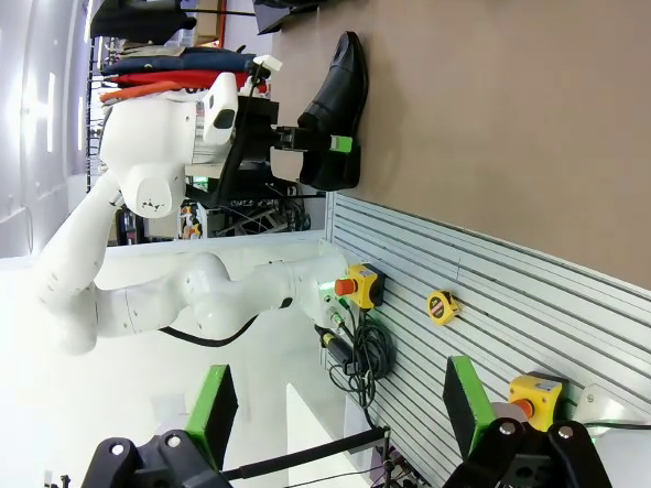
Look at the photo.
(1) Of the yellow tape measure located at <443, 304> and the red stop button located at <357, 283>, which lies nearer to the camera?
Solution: The yellow tape measure.
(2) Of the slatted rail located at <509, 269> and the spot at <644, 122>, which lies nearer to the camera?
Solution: The spot at <644, 122>.
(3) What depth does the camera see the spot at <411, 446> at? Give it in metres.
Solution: 0.835 metres.
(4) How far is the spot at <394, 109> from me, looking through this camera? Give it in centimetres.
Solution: 57.1 centimetres.
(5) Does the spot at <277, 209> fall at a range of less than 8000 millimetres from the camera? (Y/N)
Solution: Y.
